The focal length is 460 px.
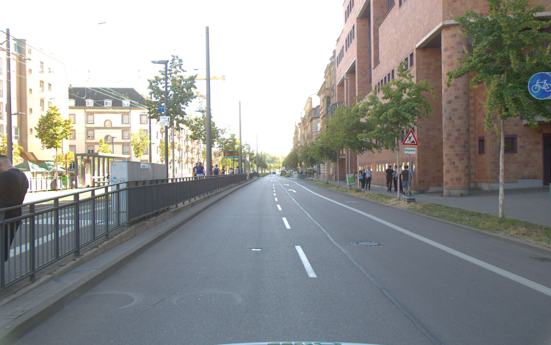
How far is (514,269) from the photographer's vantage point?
761 centimetres

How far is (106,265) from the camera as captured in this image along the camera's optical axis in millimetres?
7094

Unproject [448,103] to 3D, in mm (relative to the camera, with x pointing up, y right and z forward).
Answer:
(3237, 8735, 23972)

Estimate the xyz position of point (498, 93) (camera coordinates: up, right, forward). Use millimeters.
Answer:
(1880, 5638, 11937)

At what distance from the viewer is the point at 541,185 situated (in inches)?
1019

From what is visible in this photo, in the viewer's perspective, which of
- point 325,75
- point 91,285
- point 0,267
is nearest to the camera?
point 0,267

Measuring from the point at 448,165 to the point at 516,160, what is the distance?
507 cm

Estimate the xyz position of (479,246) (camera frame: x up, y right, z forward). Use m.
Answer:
(-1.57, 4.29, 9.98)

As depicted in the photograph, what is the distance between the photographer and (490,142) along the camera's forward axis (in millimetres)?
26477

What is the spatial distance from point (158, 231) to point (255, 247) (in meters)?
2.84

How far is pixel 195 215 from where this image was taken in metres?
15.5

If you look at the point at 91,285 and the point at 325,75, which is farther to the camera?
the point at 325,75

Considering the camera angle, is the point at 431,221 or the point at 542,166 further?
the point at 542,166

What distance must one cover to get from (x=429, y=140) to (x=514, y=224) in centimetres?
1610

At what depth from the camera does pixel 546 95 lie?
10669 millimetres

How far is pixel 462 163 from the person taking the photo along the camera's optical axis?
77.7 feet

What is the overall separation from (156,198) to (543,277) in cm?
930

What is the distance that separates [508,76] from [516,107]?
1.72 m

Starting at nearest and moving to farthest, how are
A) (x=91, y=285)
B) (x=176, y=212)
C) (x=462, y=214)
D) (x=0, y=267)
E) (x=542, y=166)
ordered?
(x=0, y=267) → (x=91, y=285) → (x=176, y=212) → (x=462, y=214) → (x=542, y=166)

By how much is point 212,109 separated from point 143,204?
68.1 feet

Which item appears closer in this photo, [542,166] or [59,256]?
[59,256]

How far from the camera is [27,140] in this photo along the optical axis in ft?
215

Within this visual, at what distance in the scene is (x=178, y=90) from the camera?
720 inches
